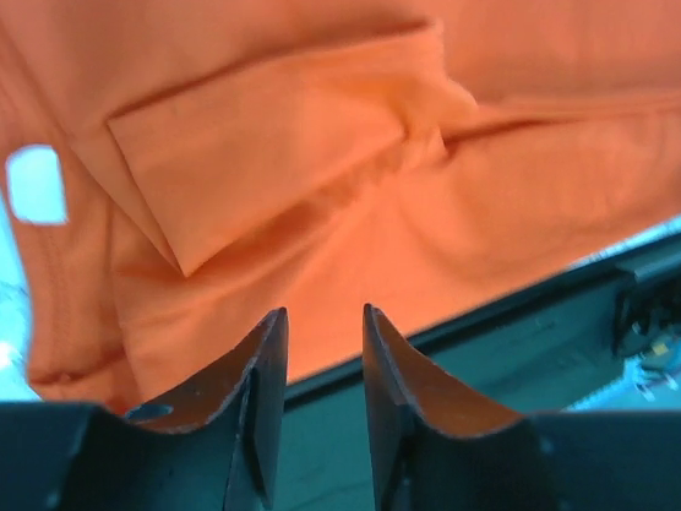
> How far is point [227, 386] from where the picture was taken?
3.4 in
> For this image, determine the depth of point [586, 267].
15.3 in
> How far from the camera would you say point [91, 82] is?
6.8 in
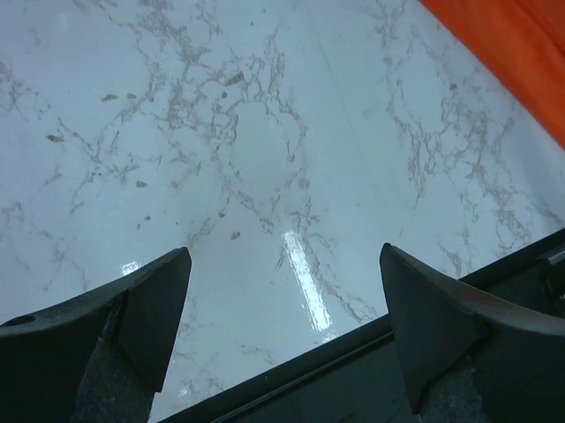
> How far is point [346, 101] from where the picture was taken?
15.9 in
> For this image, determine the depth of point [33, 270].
12.0 in
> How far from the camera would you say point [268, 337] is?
13.8 in
